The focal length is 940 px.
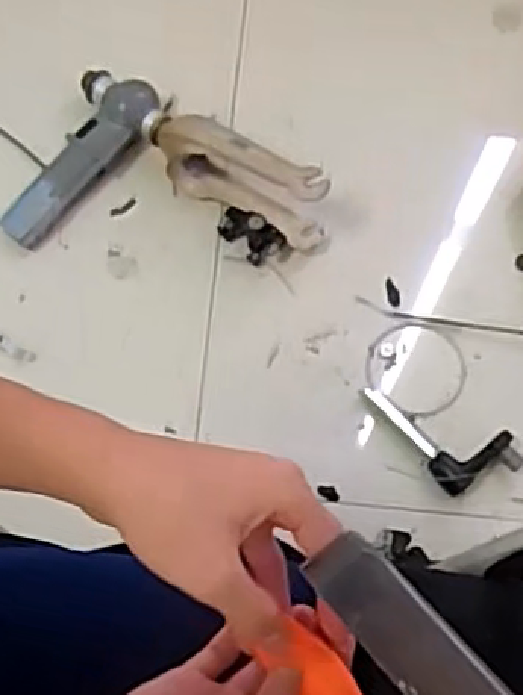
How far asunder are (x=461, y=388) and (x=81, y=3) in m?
0.764

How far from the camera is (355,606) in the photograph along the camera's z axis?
1.170 ft

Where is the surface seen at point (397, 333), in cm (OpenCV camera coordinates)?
(16.6, -1.2, 116.9)

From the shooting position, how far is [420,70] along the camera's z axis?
1400 millimetres

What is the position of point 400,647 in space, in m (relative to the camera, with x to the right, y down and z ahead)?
(0.052, 0.112, 0.340)

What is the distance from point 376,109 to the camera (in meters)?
1.394

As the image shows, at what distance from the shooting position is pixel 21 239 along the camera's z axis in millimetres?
1185

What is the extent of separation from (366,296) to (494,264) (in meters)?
0.201

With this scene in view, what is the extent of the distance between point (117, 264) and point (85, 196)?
94mm

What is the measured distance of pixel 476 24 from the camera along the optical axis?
54.99 inches

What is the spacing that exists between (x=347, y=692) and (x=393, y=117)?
1.075 metres

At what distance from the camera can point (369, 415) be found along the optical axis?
1130 millimetres

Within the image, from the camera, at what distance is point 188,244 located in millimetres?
1207

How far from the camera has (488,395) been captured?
113.5 centimetres

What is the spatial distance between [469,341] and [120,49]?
2.135ft

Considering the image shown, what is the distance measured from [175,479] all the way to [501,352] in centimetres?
83.5

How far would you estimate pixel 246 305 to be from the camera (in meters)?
1.188

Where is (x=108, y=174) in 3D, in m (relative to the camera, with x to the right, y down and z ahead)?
(-0.192, -0.210, 1.214)

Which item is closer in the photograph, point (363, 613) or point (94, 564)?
point (363, 613)
